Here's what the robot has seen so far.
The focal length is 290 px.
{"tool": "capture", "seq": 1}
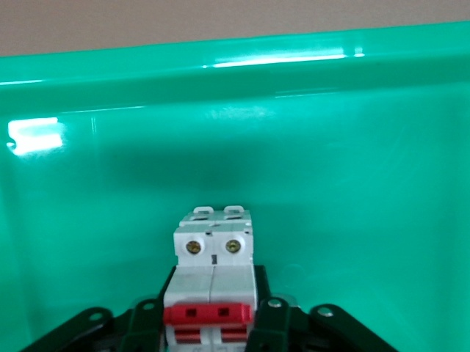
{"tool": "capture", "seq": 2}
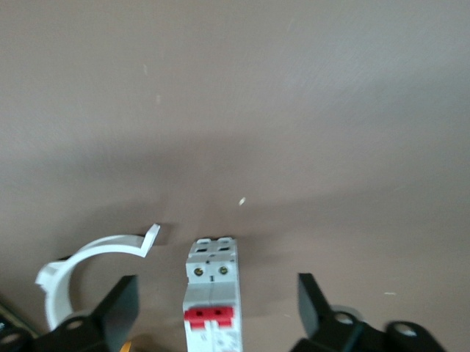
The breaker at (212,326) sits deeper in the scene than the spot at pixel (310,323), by 5.7 centimeters.
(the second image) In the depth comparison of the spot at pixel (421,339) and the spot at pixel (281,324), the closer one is the spot at pixel (421,339).
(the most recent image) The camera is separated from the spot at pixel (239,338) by 18.4 centimeters.
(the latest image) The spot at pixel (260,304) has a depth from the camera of 25.1 centimeters.
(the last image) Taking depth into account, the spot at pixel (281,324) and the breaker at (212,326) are 10.1 centimeters apart.
